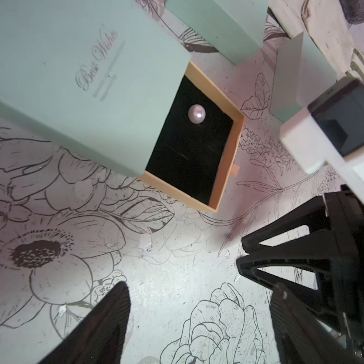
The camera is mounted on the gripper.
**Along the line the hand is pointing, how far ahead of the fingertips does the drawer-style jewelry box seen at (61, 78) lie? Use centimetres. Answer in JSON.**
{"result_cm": 5.3}

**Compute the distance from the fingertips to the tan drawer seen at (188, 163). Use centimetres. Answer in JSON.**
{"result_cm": 9.2}

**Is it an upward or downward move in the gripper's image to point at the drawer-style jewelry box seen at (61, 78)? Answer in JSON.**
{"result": "up"}

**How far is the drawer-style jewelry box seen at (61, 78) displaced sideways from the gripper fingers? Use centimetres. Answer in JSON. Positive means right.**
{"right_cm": -7.1}

